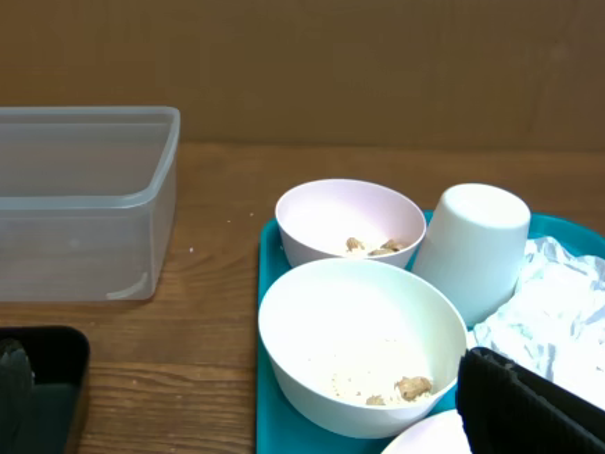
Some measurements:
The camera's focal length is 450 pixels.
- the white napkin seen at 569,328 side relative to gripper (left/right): right
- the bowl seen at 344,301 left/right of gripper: right
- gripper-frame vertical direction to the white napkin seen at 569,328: down
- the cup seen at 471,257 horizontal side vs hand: right
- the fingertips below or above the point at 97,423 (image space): above
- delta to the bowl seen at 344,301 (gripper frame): right by 0.067 m, down by 0.120 m and forward by 0.174 m
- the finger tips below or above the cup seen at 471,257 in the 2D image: below
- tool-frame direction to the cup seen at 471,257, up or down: down
